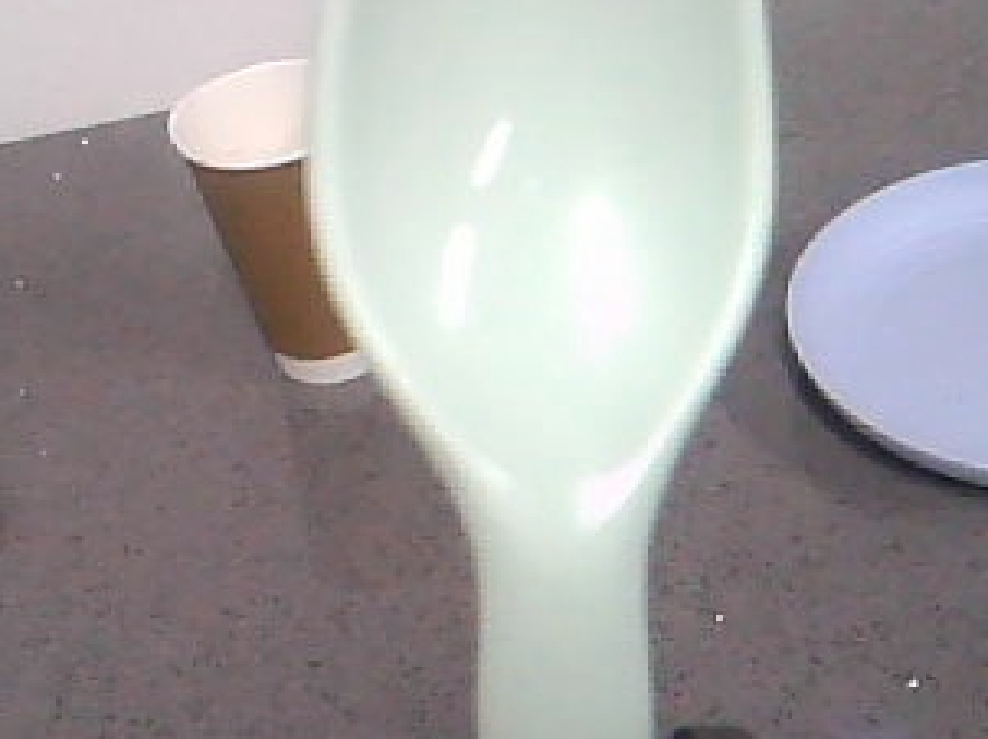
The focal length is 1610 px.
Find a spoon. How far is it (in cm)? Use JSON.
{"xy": [541, 103], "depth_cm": 15.1}
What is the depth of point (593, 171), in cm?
15.0
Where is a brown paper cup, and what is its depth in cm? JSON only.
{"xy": [237, 125], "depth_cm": 72.2}
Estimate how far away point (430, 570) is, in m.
0.658
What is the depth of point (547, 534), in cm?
12.3
